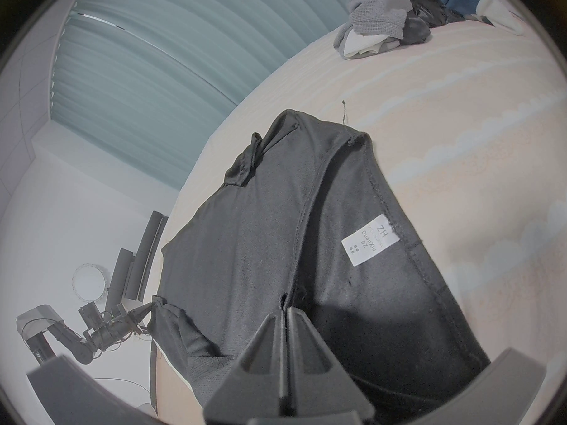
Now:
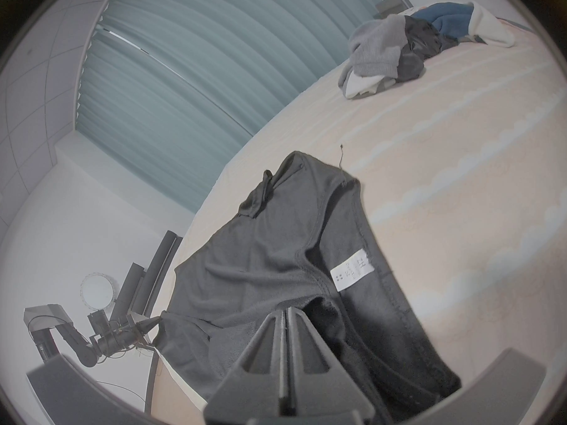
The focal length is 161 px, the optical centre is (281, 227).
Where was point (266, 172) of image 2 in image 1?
[255, 135]
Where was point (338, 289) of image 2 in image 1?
[354, 263]
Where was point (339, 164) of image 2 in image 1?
[343, 121]
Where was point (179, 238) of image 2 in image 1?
[165, 218]
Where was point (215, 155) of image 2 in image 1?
[198, 128]
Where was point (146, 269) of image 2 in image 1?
[135, 253]
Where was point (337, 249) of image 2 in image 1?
[349, 215]
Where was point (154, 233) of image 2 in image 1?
[140, 214]
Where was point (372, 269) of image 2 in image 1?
[397, 239]
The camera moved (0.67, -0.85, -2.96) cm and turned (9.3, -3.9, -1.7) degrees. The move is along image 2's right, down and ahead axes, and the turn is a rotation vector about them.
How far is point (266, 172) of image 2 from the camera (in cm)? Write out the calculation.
Same point in image 1: (255, 135)
Lens distortion: too large to triangulate
Depth by eye ≈ 31.7 cm
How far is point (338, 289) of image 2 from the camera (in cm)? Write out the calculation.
Same point in image 1: (354, 263)
Lens distortion: small
Without the rotation = (354, 263) rotated by (-9.3, 3.9, 1.7) degrees = (370, 296)
Parallax in x = 370 - 338 = 32 px
Pixels from centre = 370 - 281 = 89 px
Depth = (focal length × move right - pixels from centre × move ahead) / parallax = (161 × 0.67 - 89 × (-2.96)) / 32 = (107.87 - (-263.44)) / 32 = 371.31 / 32 = 11.6 cm
